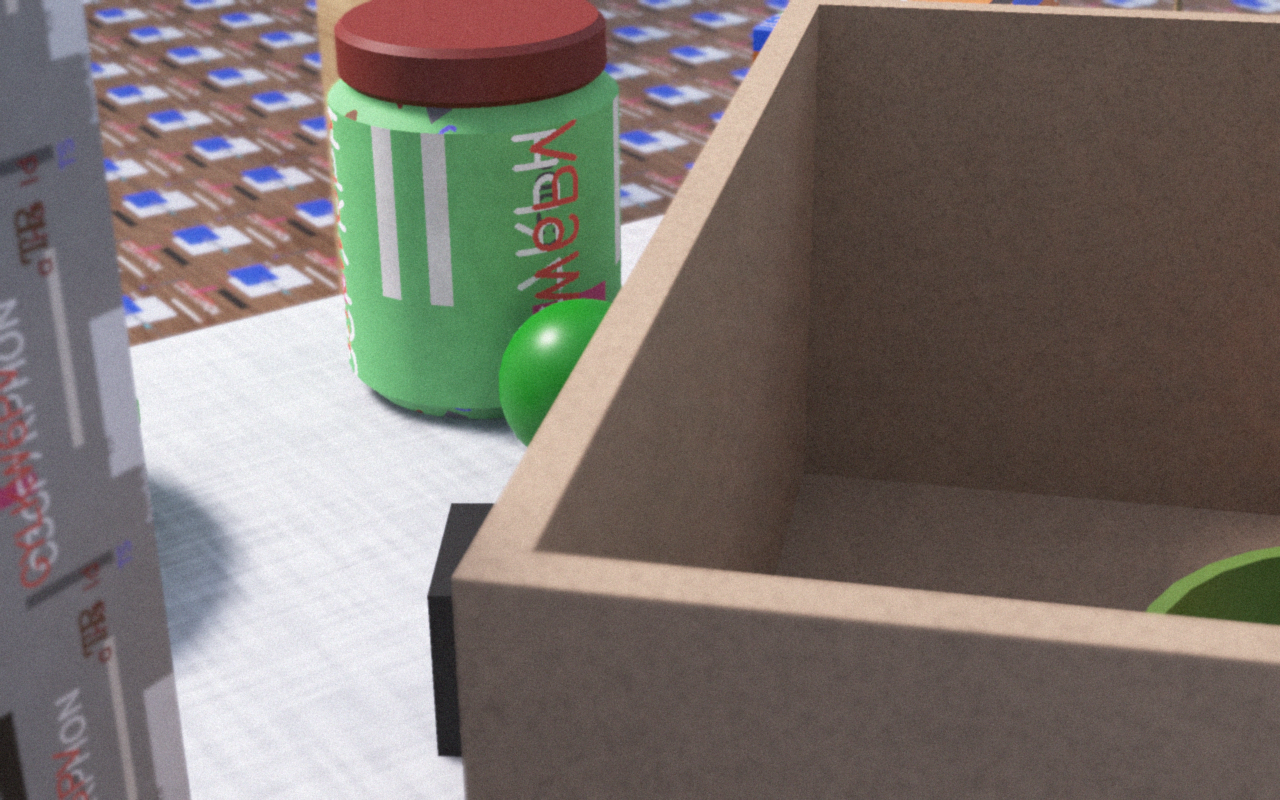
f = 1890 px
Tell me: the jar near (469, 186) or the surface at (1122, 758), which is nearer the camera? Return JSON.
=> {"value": "surface at (1122, 758)"}
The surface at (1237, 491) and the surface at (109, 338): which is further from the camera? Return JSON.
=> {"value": "surface at (1237, 491)"}
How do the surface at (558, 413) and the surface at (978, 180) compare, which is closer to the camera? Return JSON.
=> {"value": "surface at (558, 413)"}
